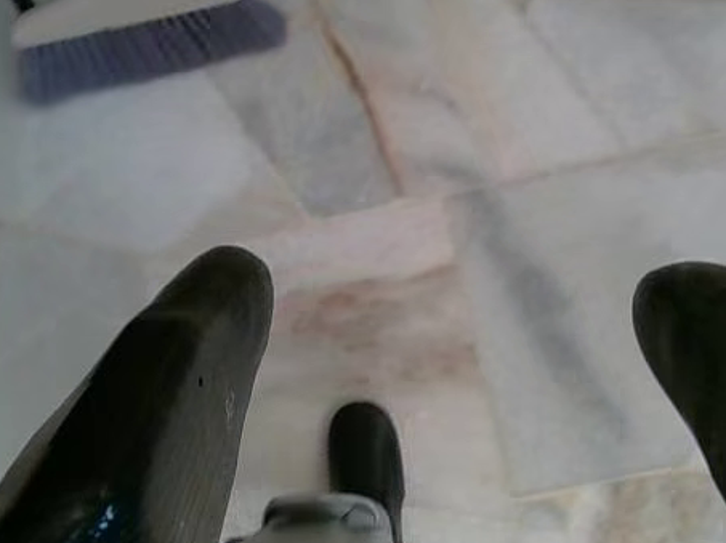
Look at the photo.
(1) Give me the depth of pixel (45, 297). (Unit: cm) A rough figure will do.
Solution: 71 cm
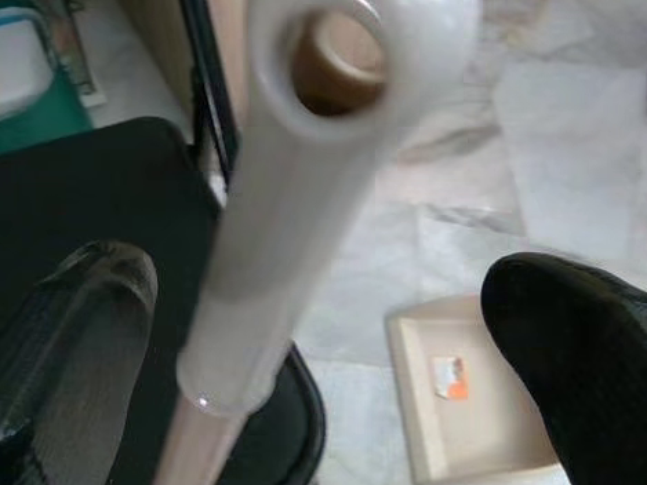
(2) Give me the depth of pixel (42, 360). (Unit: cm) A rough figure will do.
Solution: 6 cm
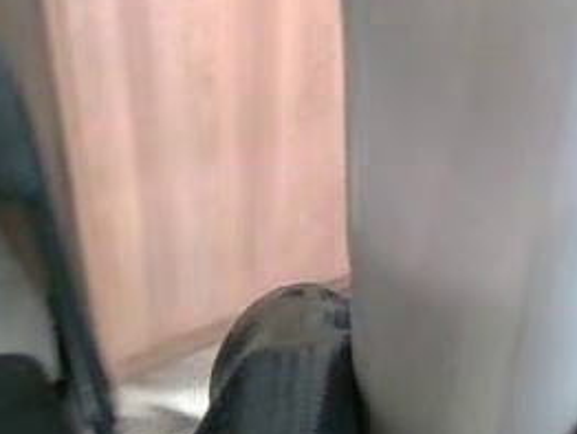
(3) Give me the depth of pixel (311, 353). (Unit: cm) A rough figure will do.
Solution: 8 cm
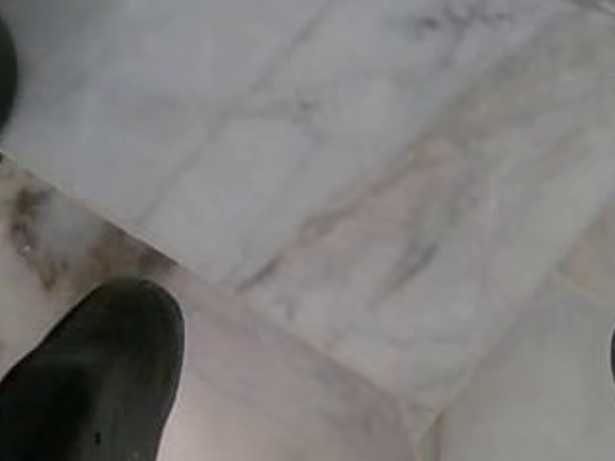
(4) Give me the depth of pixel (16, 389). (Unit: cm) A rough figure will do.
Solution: 7 cm
